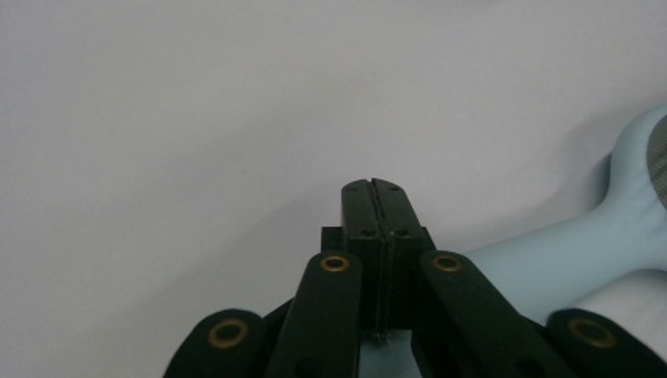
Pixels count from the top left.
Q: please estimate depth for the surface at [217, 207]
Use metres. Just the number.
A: 0.133
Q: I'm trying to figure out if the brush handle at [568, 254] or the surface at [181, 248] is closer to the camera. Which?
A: brush handle at [568, 254]
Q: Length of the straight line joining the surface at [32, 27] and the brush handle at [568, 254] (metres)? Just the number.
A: 0.277
